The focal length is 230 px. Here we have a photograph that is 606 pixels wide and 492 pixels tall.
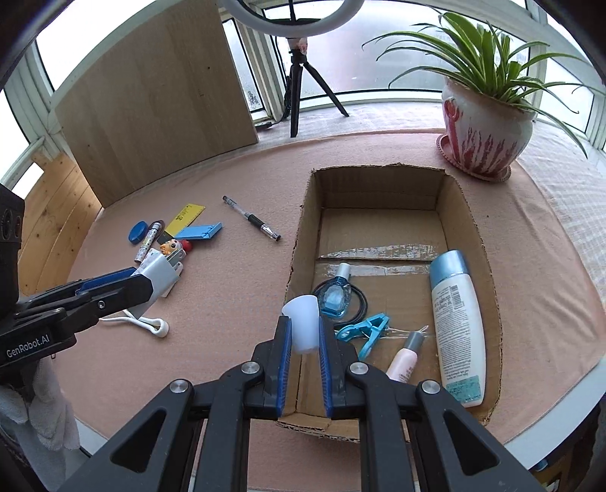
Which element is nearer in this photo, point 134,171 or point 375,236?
point 375,236

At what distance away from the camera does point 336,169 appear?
0.820 feet

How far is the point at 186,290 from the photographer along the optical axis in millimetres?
285

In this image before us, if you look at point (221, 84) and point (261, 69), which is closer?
point (221, 84)

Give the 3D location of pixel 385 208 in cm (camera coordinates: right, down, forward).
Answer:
(10.3, -6.9, 28.0)

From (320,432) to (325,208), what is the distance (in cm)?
25.2

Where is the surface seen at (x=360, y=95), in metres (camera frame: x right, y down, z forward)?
(0.148, -0.439, 0.486)

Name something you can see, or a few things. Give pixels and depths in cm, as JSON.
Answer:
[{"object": "pink tube", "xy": [405, 358], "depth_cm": 16.9}, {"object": "blue clip", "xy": [366, 329], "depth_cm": 19.8}, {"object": "blue perfume bottle", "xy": [335, 295], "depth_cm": 21.9}, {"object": "box", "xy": [453, 208], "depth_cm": 21.8}, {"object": "small white cap", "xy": [303, 322], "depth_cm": 11.1}, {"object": "white lotion bottle", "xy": [456, 322], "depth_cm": 15.8}]

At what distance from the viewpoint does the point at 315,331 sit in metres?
0.11

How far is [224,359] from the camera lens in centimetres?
22.6

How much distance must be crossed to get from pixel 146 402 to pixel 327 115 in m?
0.65

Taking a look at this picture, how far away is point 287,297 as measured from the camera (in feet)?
0.59

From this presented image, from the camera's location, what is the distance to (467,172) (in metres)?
0.29

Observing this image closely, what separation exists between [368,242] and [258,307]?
14.4 cm

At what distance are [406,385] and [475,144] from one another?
0.34 meters

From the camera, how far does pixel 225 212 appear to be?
0.35m

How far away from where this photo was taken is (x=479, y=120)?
19.9 centimetres
